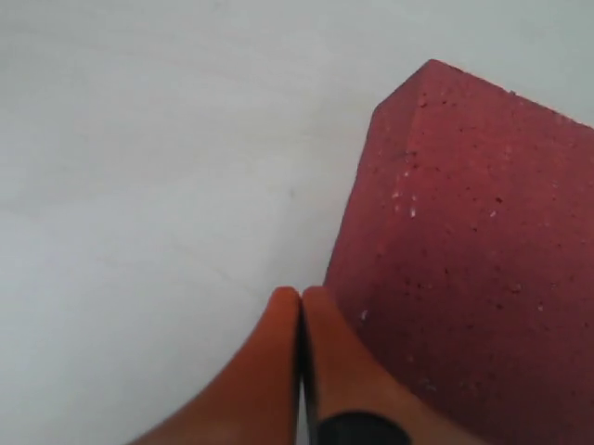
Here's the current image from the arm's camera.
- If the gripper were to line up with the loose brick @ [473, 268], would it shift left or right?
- right
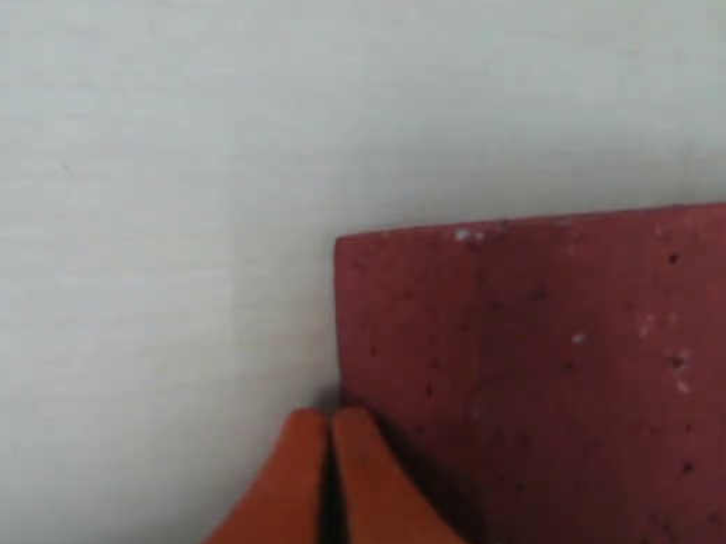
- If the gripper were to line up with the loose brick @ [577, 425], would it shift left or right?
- right
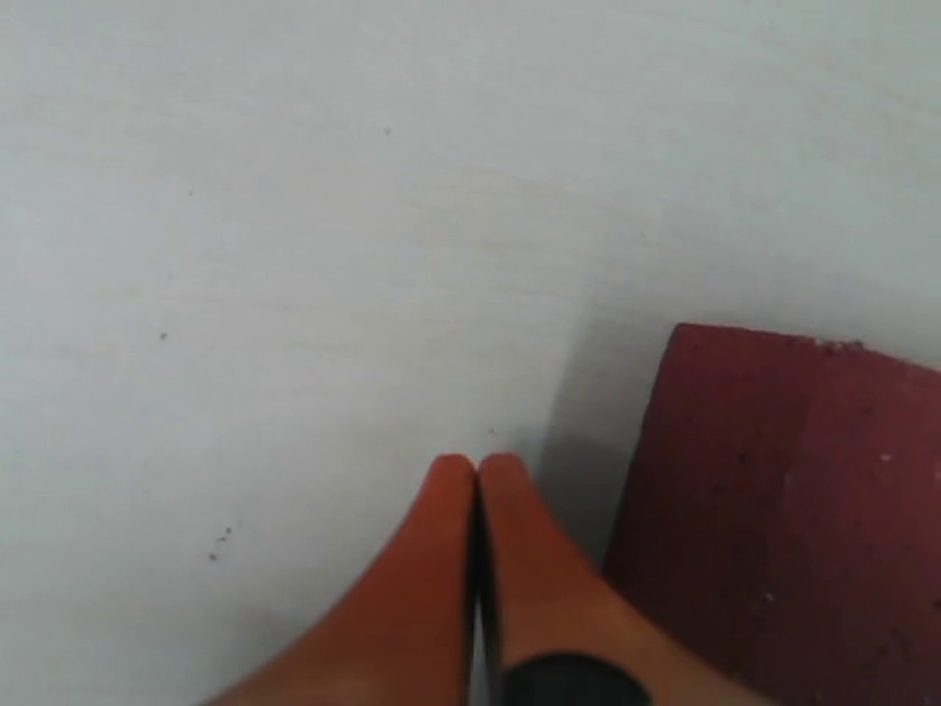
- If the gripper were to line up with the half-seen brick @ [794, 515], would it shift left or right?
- right
